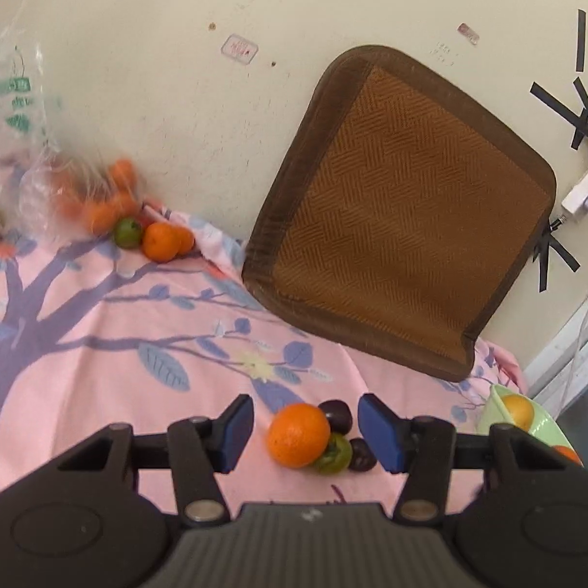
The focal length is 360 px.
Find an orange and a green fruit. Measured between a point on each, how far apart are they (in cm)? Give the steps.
Orange: at (298, 434), depth ≈ 20.2 cm
Green fruit: at (339, 452), depth ≈ 21.9 cm
Difference across the image ≈ 3.1 cm
Depth difference = 21.9 - 20.2 = 1.7 cm
Straight-line distance = sqrt(difference across the image^2 + depth difference^2) = sqrt(3.1^2 + 1.7^2) = 3.5 cm
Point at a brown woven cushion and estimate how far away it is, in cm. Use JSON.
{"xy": [406, 208], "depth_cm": 41.5}
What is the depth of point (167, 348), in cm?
23.9
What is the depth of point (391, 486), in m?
0.248
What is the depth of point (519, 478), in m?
0.061
